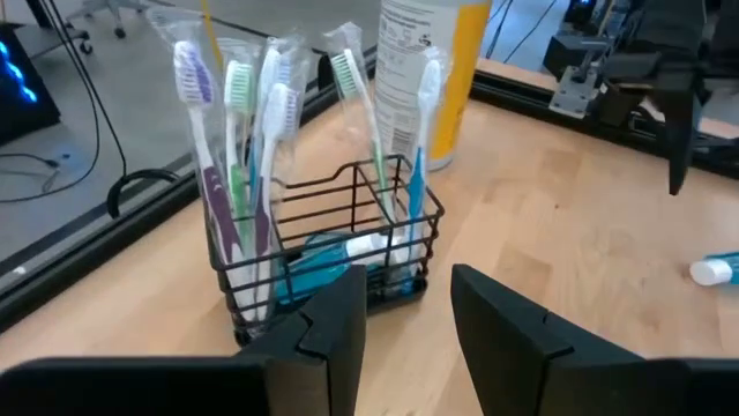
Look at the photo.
If the left and right halves of the photo were swapped, would the white cap located at (711, 272) end up in the right half?

no

Which side of the toothbrush located at (352, 86) is the inner side, facing the white cap located at (711, 272), in the image, left or right?

right

